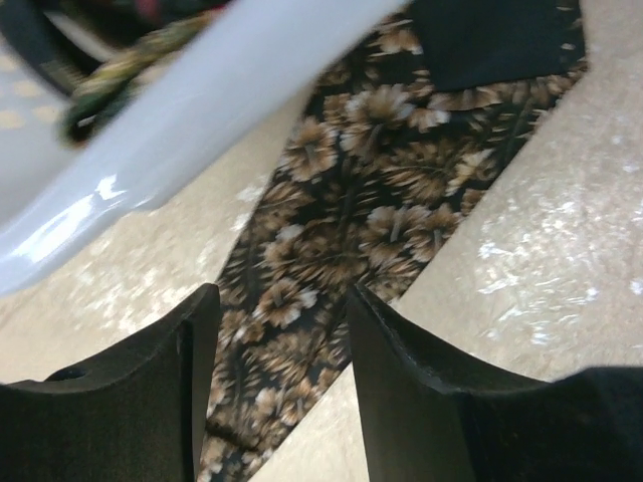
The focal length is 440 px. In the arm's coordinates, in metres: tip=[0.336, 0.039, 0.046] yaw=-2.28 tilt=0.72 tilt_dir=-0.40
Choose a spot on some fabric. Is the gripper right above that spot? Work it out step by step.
Fabric: at (402, 148)
Spot straight below the gripper: (303, 268)
Gap right in the image ≈ 0.036 m
Gap up in the image ≈ 0.048 m
Image right, in the arm's axes = (cos(yaw), sin(yaw)) = (cos(-2.28), sin(-2.28)) = (-0.651, -0.759)
Image up, in the arm's axes = (-sin(yaw), cos(yaw)) = (0.759, -0.651)
Move = gap right × image right + gap up × image up = 0.036 × (-0.651, -0.759) + 0.048 × (0.759, -0.651) = (0.013, -0.059) m
New position = tip + move = (0.336, 0.039) + (0.013, -0.059) = (0.349, -0.020) m
Distance to move = √(0.013² + (-0.059)²) = 0.060 m
Lined up (within 0.02 m)? 0.060 ≥ 0.02, so no
